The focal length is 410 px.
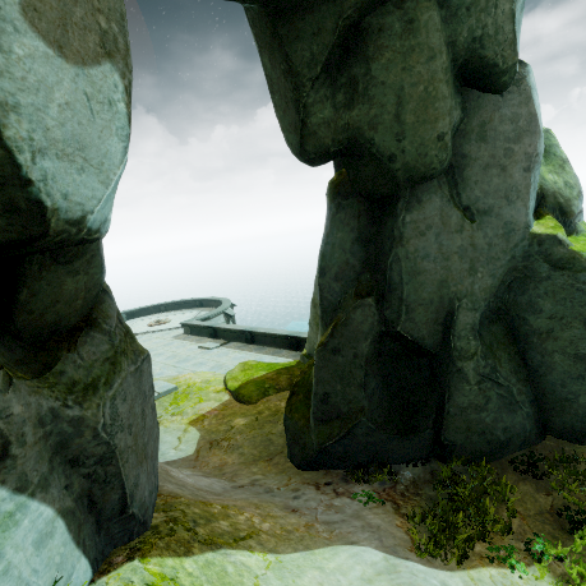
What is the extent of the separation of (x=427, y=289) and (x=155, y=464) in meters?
5.77

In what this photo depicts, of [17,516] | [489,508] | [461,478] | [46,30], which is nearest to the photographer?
[46,30]

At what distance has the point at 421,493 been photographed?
8.17 metres

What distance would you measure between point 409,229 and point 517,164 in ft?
8.01

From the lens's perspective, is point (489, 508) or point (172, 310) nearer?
point (489, 508)

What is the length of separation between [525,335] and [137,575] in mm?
8096

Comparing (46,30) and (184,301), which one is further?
(184,301)

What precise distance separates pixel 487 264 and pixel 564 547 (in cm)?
522

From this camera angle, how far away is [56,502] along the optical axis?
364cm

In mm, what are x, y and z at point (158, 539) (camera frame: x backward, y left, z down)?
(-4756, 1601, 2960)

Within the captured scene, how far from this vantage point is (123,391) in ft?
15.0

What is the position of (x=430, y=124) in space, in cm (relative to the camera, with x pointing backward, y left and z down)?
(-719, -239, -288)

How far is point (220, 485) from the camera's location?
8.53 meters

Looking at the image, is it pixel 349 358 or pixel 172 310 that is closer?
pixel 349 358

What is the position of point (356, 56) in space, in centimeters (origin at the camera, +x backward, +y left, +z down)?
(-718, -110, -400)

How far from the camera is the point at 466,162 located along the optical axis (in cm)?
790

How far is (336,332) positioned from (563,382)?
4.78m

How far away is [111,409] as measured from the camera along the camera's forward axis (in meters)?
4.29

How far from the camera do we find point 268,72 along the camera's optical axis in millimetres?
7801

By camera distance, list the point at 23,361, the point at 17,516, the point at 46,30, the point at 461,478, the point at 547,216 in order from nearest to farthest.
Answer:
the point at 46,30, the point at 17,516, the point at 23,361, the point at 461,478, the point at 547,216

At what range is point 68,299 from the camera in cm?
427

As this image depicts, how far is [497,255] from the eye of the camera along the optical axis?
8112mm

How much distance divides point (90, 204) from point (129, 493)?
328 centimetres
